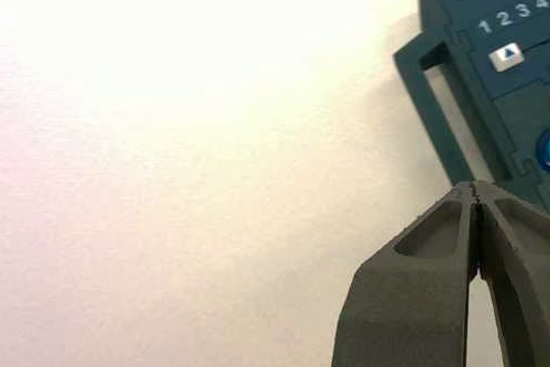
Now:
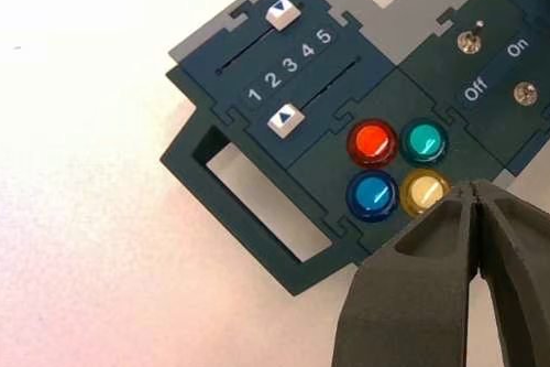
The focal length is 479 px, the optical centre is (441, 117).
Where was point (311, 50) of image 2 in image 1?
[545, 3]
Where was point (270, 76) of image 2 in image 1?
[502, 14]
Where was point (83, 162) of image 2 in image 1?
[316, 41]
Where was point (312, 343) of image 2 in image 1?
hidden
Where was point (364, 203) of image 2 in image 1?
out of view
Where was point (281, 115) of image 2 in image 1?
[506, 50]
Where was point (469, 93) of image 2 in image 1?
out of view
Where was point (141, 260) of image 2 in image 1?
[335, 136]
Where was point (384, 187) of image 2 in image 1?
out of view
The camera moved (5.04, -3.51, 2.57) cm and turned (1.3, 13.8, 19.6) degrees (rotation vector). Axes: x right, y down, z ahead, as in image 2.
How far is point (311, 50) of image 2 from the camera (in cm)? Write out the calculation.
In image 1: (545, 3)
Lens distortion: small
Without the rotation = (545, 3) rotated by (-1.3, -13.8, -19.6) degrees = (389, 7)
Shift in x = 389 − 311 = 78 px
Pixels from centre = 389 − 441 = -52 px
Depth = (focal length × move right − pixels from centre × move ahead) ÷ shift = (479 × 5.04 − (-52) × 2.57) ÷ 78 = (2414.16 − (-133.64)) ÷ 78 = 2547.8 ÷ 78 = 32.7 cm
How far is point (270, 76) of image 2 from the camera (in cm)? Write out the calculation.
In image 1: (502, 14)
Lens distortion: small
Without the rotation = (502, 14) rotated by (-1.3, -13.8, -19.6) degrees = (352, 30)
Shift in x = 352 − 270 = 82 px
Pixels from centre = 352 − 441 = -89 px
Depth = (focal length × move right − pixels from centre × move ahead) ÷ shift = (479 × 5.04 − (-89) × 2.57) ÷ 82 = (2414.16 − (-228.73)) ÷ 82 = 2642.89 ÷ 82 = 32.2 cm
